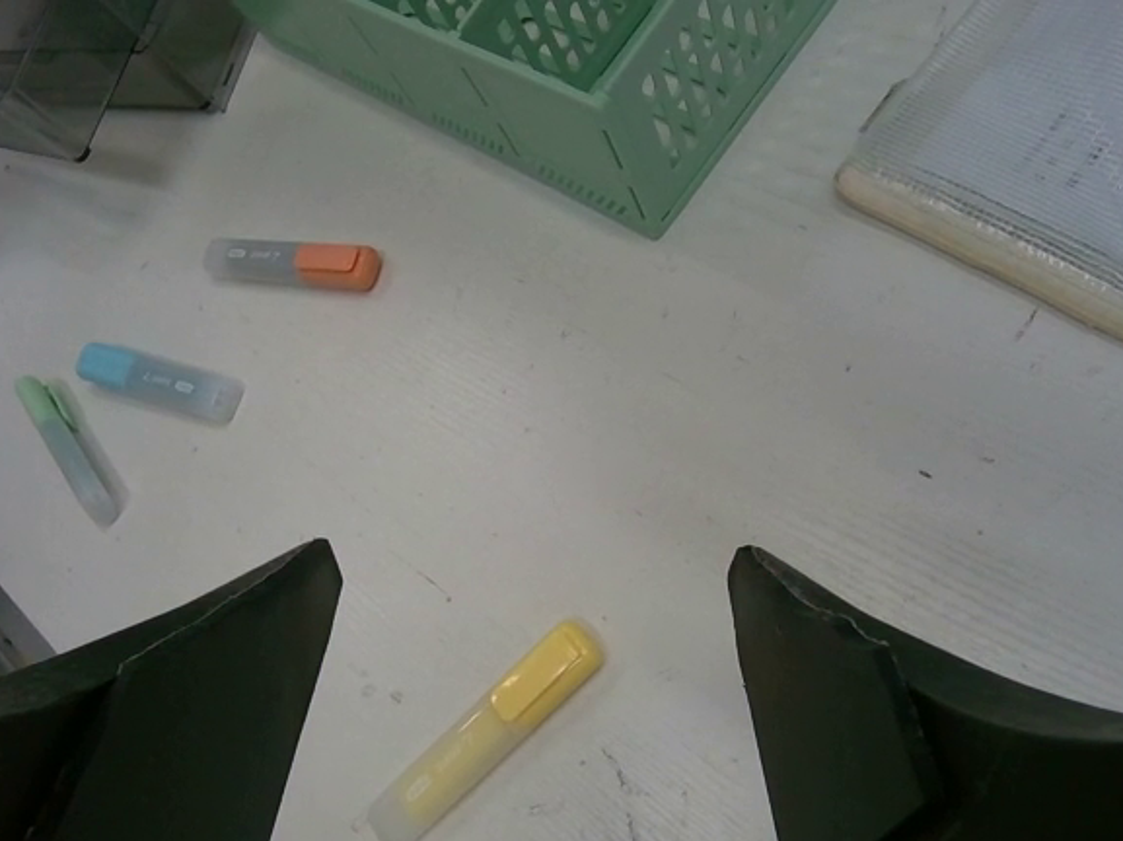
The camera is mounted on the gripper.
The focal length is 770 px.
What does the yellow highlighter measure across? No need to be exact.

2 centimetres

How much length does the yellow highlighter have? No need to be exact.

12 centimetres

